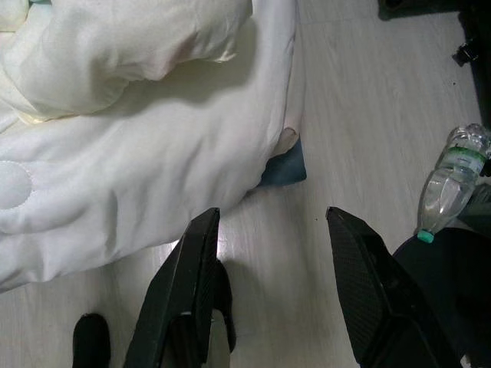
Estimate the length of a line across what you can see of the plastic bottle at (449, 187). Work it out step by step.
Actual size ≈ 24.9 cm
Endpoints: (424, 241), (480, 125)
Size in pixels = √((480 − 424)² + (241 − 125)²) = 129 px
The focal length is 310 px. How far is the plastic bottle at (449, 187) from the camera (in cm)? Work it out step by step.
Depth = focal length × actual size ÷ size in pixels = 310 × 24.9 ÷ 129 = 59.8 cm
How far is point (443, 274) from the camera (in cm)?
58.4
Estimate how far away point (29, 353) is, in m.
0.56
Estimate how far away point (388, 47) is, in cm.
64.9
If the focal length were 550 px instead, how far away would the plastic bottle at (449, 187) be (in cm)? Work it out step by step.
Depth = focal length × actual size ÷ size in pixels = 550 × 24.9 ÷ 129 = 106.2 cm
